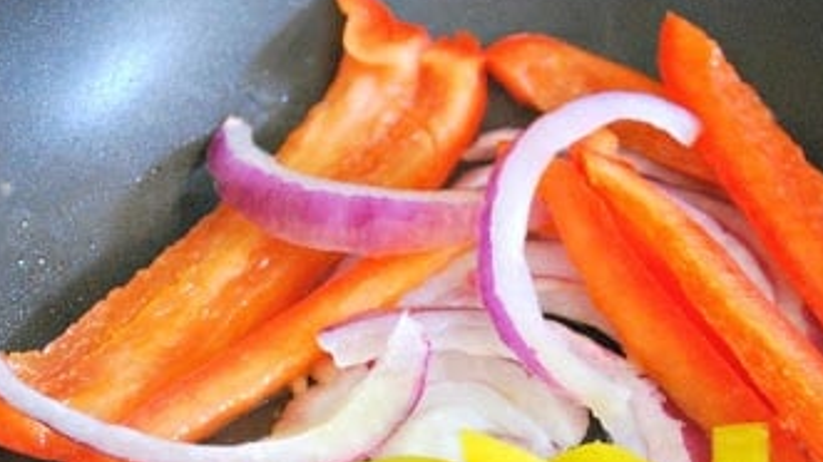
1. What's the z-distance of the sliced red bell pepper at [239, 262] from the camera? (Unit: meters) Just the number.
0.375
2. Distance between the sliced red bell pepper at [239, 262] and the sliced red onion at [200, 458] please
(Unit: meters) Just the number.
0.048
3. Point [518, 301] — depth? (Unit: meters) Just the number.
0.360
4. How far away from the viewer does the sliced red onion at [200, 458] sit? (Unit: meters) Just the number.
0.337
5. I want to know how far point [115, 150] is from the camera. (Unit: meters) Just the number.
0.384
6. does point [406, 269] sit further than 0.5 m away from the lens
True or false?
false
